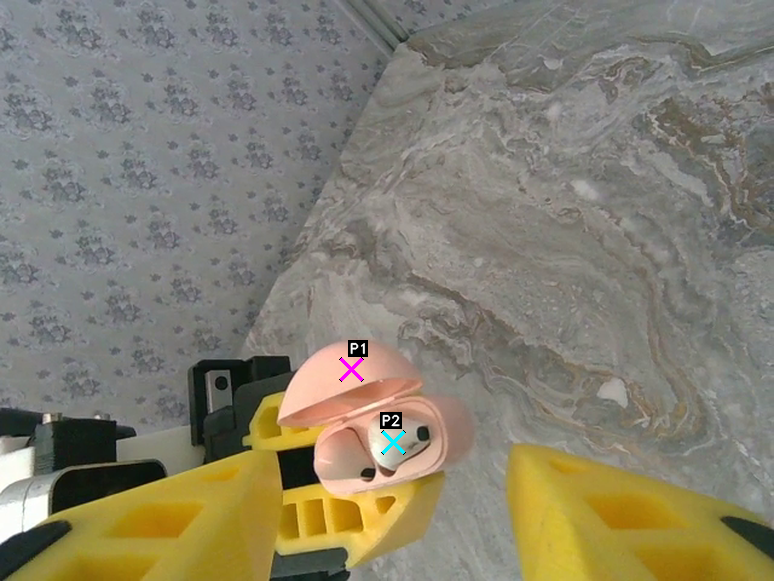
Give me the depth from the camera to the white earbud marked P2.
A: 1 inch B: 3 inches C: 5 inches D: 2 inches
C
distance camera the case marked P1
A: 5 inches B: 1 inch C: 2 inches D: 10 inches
A
